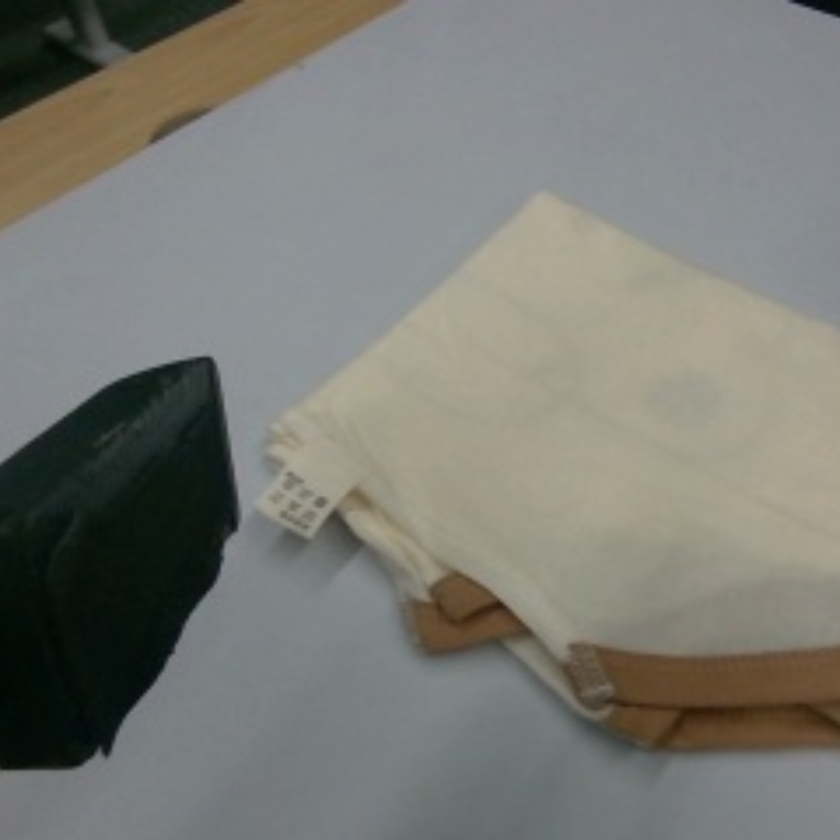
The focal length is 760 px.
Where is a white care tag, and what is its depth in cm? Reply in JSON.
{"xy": [316, 481], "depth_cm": 20.4}
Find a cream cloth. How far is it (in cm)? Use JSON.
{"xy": [614, 442], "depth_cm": 22.2}
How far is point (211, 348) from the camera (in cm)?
24.3
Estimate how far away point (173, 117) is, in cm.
34.6
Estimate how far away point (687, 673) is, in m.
0.173
